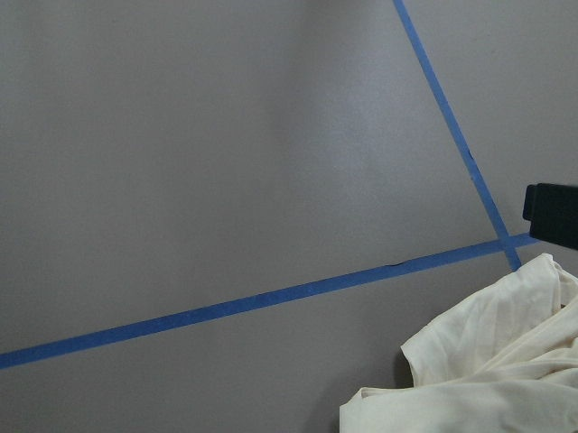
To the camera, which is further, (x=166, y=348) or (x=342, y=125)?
(x=342, y=125)

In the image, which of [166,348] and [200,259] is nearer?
[166,348]

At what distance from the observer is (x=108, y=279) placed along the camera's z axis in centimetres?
30.8

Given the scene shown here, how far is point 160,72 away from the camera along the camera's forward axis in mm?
375

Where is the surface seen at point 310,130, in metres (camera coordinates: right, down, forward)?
(0.018, -0.077, 0.366)

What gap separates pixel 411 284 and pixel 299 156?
0.138m

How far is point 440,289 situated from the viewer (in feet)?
1.066

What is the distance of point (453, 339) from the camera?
29.7 cm

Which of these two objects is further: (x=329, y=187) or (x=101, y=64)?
(x=101, y=64)

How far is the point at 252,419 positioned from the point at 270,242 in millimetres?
126

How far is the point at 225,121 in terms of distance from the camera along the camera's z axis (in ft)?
1.189

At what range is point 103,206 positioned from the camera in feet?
1.075

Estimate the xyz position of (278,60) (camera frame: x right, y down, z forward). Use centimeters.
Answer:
(-1.0, -14.7, 38.9)

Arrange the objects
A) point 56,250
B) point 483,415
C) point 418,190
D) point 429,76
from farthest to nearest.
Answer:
point 429,76, point 418,190, point 56,250, point 483,415

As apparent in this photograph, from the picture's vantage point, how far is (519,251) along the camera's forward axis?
1.116ft

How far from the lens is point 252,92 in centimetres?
37.5

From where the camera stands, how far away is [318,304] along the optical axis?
0.314 meters

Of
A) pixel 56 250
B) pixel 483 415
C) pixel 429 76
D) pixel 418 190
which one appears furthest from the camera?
pixel 429 76

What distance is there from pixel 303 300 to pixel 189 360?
9.1 cm

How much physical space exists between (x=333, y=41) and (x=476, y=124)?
0.505ft

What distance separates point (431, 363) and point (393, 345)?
0.095 ft

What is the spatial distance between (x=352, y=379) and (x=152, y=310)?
0.151 meters

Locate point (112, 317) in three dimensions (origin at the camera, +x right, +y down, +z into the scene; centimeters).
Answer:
(-12.6, 7.1, 29.9)
